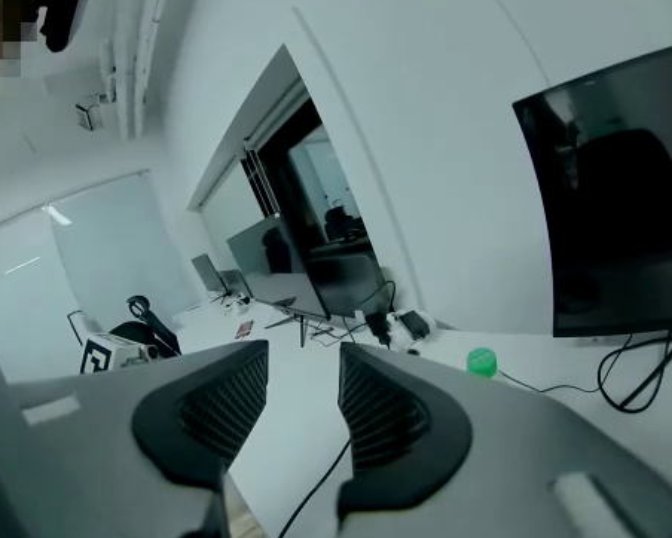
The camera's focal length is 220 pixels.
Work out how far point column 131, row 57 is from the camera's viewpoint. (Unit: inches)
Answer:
32.3 in
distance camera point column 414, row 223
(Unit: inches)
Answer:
24.1 in
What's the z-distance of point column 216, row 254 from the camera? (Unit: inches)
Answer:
91.7 in
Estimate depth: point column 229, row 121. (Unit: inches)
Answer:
35.5 in
